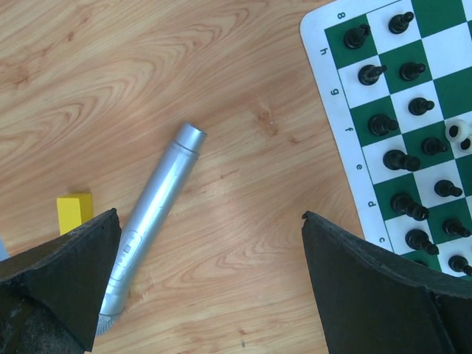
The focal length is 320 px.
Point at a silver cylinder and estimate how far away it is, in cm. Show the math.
Position in the image: (169, 176)
Opposite edges: (128, 221), (155, 235)
Apparent size = sqrt((155 - 128)^2 + (235 - 221)^2) = 30 px
True size ≈ 2.9 cm
Distance = focal length * true size / apparent size = 320 * 2.9 / 30 = 30.9 cm
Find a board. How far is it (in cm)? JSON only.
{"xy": [461, 38], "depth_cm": 27.0}
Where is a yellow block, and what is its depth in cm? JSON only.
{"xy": [74, 204], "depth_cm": 31.3}
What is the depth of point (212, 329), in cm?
34.3
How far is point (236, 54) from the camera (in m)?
0.30
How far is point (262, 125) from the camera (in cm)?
30.3
